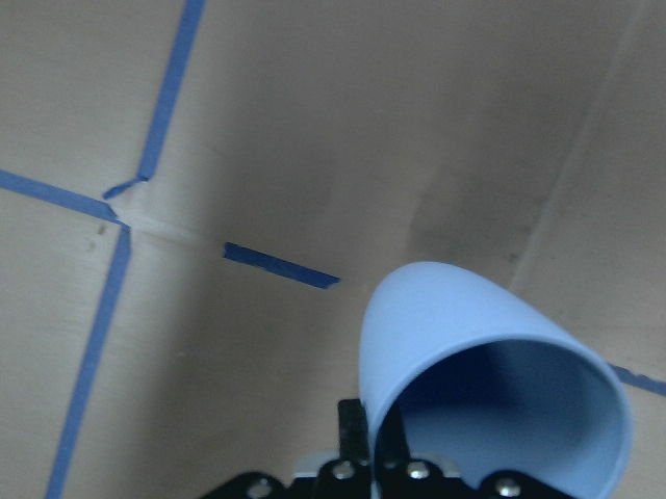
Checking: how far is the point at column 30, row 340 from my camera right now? About 295mm
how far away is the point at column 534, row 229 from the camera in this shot About 304mm
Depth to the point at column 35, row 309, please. About 291mm
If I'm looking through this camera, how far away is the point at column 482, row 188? About 296mm
